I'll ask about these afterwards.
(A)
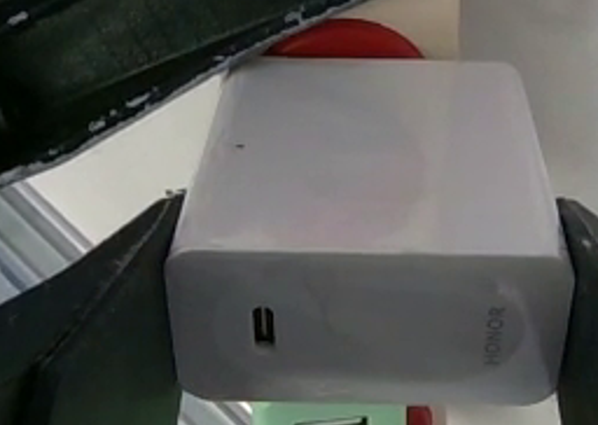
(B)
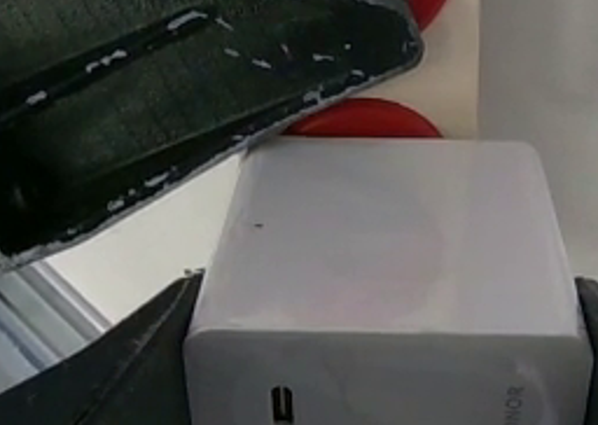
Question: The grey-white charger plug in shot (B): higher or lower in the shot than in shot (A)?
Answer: lower

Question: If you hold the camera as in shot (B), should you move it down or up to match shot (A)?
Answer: down

